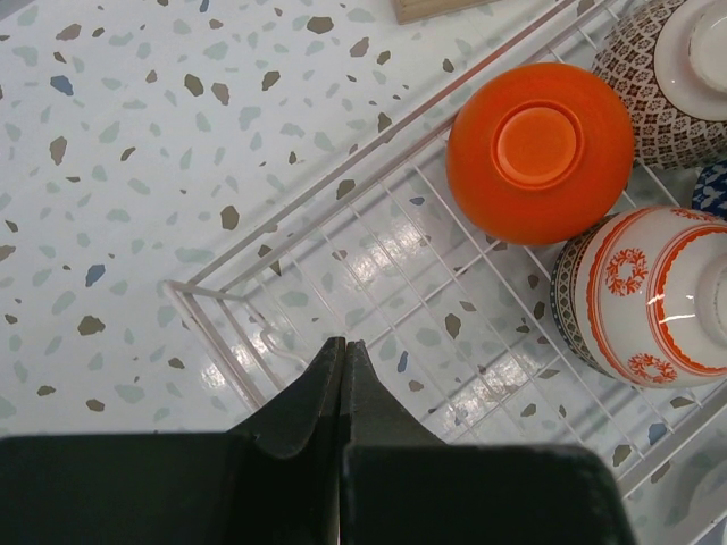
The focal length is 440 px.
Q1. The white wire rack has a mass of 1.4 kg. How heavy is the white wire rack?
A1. The white wire rack has a mass of 1.4 kg.

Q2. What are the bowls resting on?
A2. A white wire rack

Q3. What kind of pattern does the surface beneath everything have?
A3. Terrazzo-like speckles

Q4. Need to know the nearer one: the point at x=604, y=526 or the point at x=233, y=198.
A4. point at x=604, y=526

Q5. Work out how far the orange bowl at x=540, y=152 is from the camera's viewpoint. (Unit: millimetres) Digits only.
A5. 234

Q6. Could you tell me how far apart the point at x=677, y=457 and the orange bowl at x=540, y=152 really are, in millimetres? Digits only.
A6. 264

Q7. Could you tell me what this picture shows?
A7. A black gripper reaches over a white wire rack holding several upside-down bowls, set on a speckled surface.

